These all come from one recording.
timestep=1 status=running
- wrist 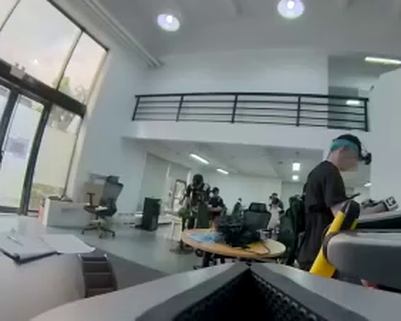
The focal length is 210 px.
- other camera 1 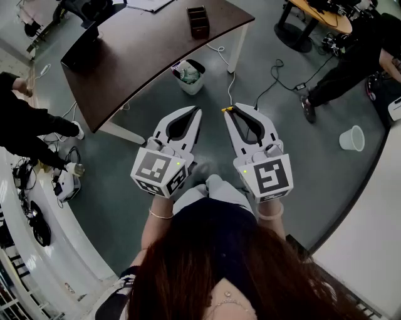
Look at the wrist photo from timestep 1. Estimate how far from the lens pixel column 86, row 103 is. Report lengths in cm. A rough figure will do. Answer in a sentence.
That's 469 centimetres.

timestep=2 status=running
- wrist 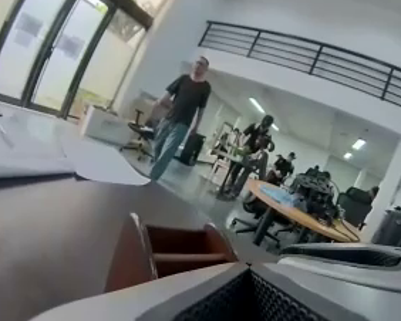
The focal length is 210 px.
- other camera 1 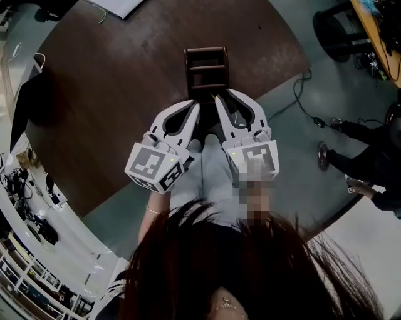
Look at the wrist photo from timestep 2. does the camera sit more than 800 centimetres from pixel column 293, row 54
Nope

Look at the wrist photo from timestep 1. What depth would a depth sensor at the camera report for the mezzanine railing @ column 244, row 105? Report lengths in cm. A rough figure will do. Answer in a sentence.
I'd say 447 centimetres.

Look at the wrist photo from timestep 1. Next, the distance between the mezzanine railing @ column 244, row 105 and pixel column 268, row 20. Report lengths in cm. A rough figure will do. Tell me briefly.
Just about 233 centimetres.

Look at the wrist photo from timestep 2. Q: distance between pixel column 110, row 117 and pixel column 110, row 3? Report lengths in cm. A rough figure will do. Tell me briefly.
Roughly 200 centimetres in a straight line.

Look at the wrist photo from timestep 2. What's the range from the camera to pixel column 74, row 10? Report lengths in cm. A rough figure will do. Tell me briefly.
Estimated at 288 centimetres.

